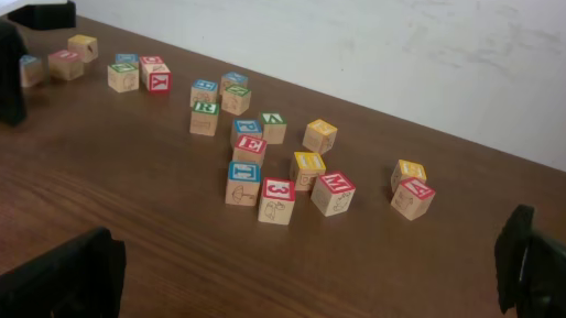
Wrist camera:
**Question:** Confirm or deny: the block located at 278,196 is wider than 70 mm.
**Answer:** no

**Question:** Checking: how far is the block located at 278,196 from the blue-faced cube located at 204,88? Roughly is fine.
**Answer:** Around 220 mm.

